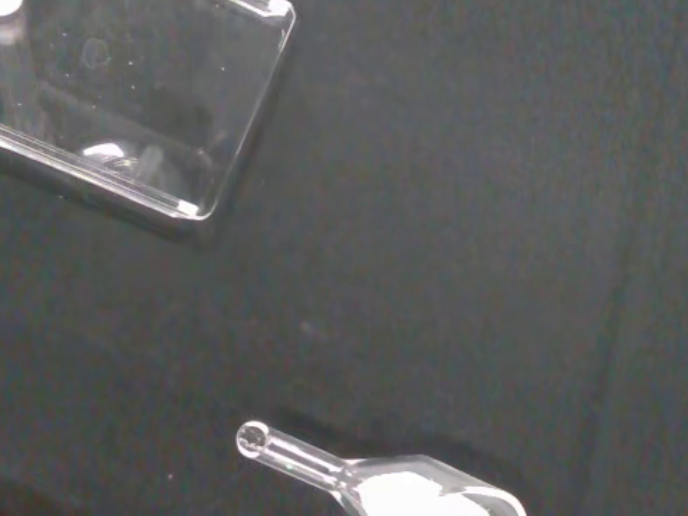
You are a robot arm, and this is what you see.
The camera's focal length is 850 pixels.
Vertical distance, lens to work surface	30cm
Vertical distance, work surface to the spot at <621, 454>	0cm
